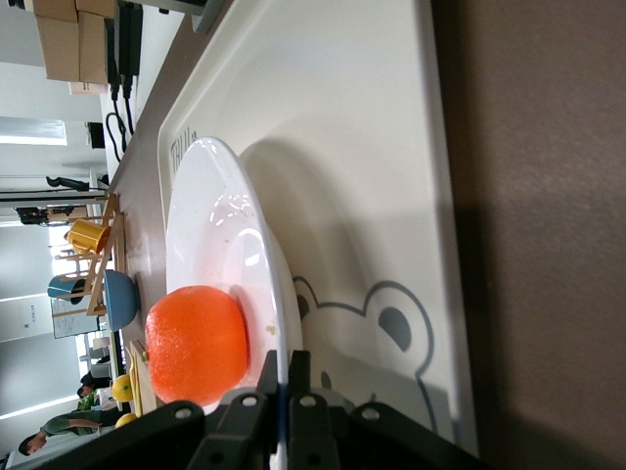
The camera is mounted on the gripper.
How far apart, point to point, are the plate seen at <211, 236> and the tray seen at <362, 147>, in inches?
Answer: approx. 5.9 in
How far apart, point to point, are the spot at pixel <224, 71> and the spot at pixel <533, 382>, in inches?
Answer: approx. 10.4 in
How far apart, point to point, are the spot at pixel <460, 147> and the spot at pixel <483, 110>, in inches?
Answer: approx. 0.5 in
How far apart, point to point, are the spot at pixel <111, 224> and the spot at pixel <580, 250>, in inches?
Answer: approx. 40.0 in
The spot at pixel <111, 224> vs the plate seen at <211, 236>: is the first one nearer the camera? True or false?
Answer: false
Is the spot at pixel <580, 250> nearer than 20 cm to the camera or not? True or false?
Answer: true
